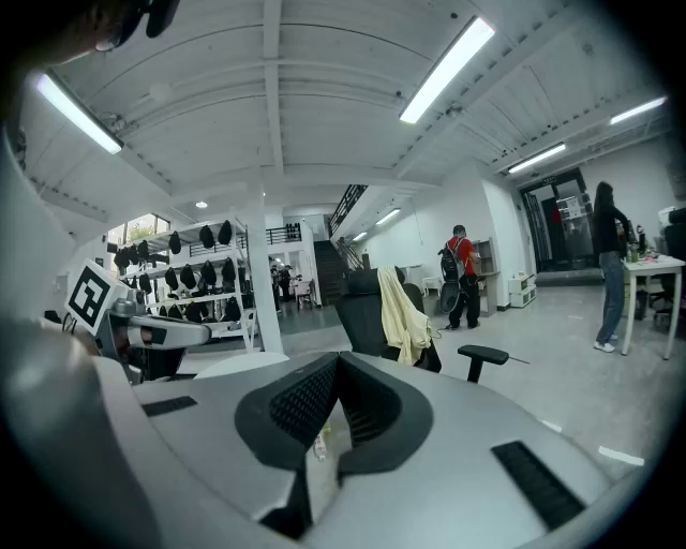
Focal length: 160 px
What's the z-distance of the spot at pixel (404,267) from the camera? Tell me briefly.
Its depth is about 14.5 feet.
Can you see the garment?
Yes.
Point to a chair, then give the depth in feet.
(359,312), 2.9 feet
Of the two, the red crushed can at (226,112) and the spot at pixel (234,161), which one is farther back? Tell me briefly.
This photo doesn't show any red crushed can.
